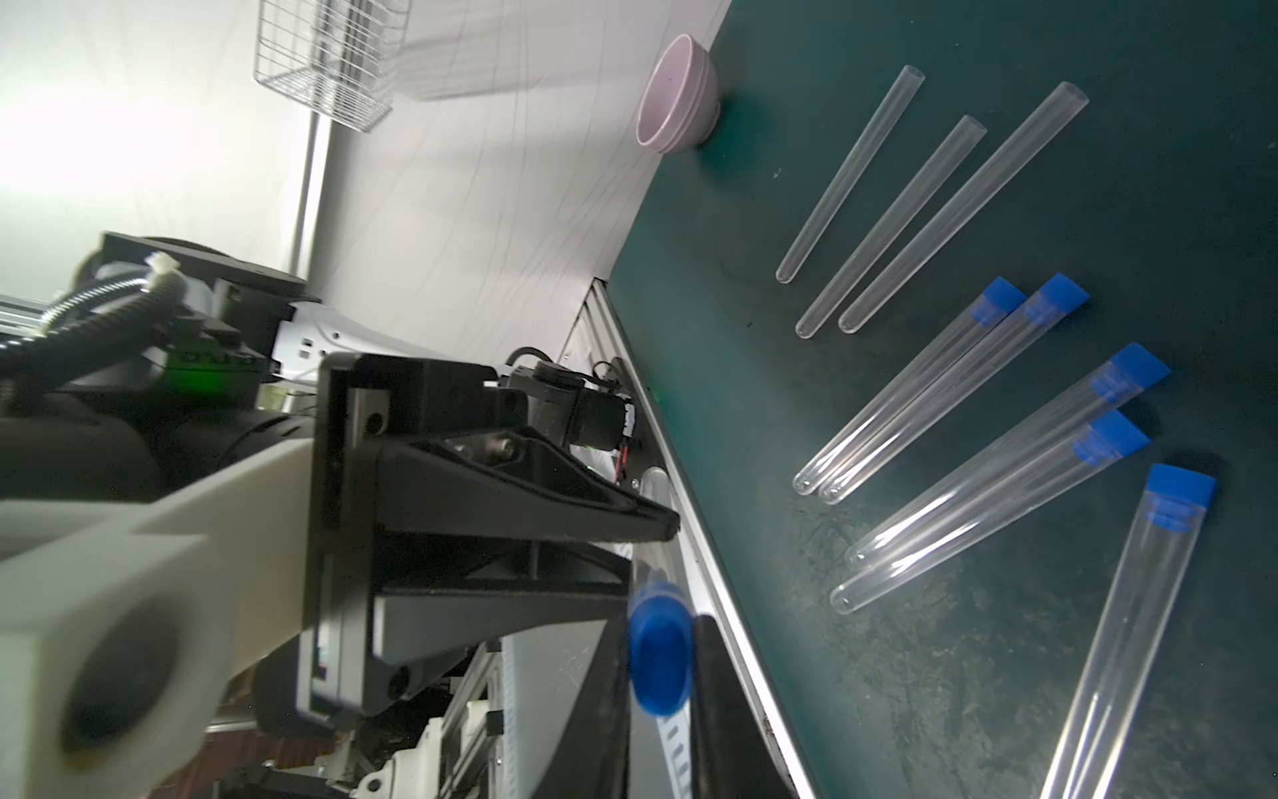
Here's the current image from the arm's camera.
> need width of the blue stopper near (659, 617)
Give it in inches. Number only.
0.5
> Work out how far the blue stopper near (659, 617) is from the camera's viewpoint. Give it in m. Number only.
0.085
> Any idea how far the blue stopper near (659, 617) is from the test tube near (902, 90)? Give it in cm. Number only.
36.1
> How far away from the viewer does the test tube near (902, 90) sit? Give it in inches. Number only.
12.0
